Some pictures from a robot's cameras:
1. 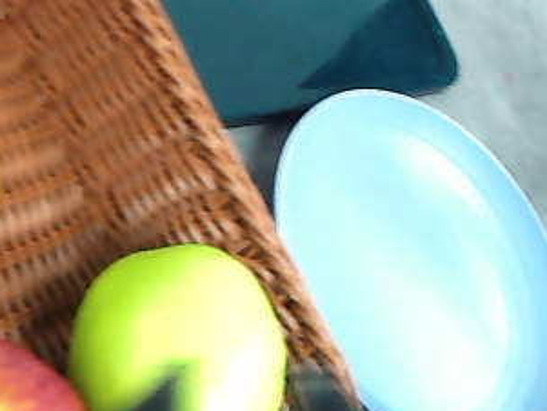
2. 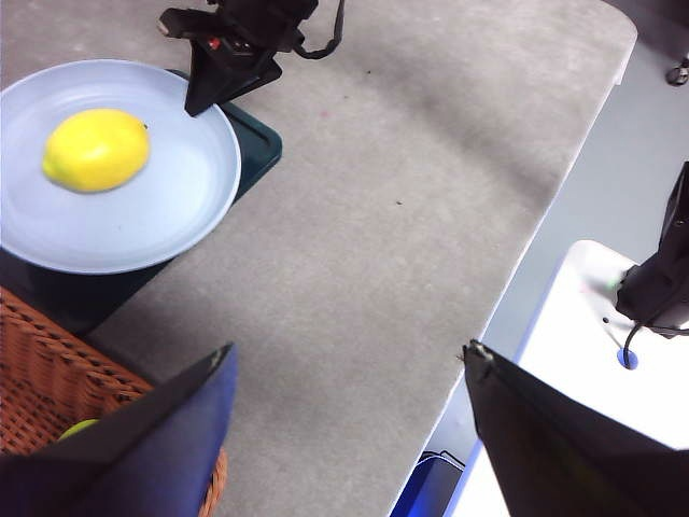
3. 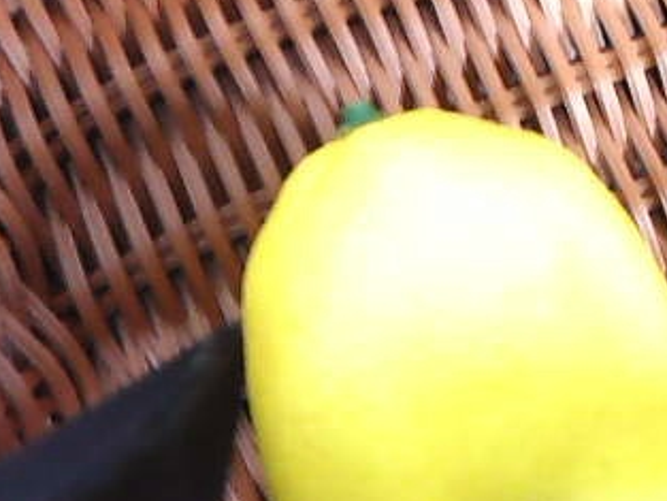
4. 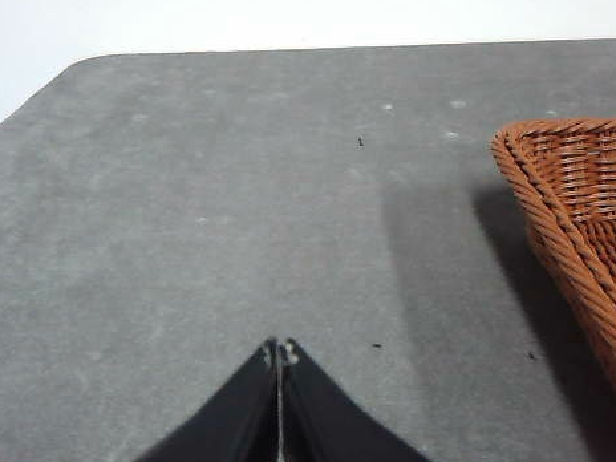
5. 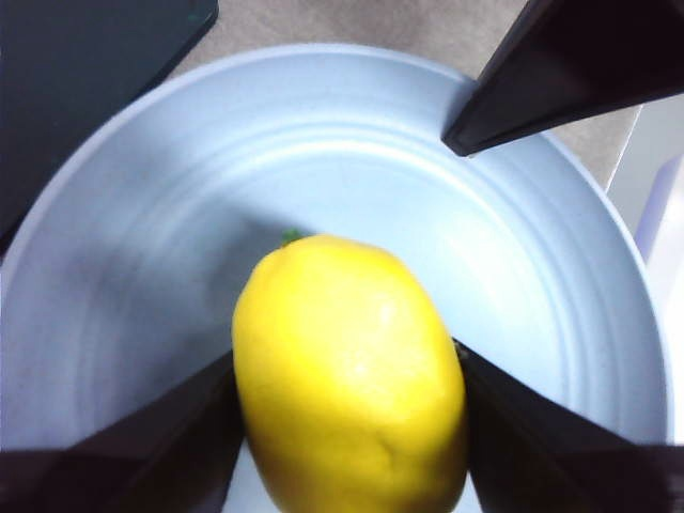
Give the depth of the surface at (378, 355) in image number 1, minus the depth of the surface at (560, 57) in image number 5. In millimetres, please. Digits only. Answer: 269
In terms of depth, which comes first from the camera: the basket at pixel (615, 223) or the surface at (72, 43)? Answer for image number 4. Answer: basket at pixel (615, 223)
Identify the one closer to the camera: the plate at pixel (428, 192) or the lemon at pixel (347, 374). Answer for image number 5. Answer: lemon
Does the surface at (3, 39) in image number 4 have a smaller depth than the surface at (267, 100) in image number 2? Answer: no
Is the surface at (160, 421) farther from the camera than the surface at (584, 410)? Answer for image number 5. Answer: no
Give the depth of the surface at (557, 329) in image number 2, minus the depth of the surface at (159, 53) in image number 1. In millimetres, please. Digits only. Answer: 122
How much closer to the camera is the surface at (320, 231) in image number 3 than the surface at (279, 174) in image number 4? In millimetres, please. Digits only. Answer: 351
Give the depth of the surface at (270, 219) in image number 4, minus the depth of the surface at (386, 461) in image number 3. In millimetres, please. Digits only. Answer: 301
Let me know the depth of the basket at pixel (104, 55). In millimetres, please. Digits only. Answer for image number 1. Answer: 325
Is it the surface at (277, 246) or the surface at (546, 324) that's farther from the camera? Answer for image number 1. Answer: surface at (546, 324)
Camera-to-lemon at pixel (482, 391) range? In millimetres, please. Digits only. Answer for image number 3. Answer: 104
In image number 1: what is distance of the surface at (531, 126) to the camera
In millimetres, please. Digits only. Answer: 581
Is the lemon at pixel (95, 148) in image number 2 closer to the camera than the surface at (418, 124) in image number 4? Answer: yes
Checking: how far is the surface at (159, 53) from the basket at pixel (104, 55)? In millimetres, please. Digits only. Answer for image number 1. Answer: 26
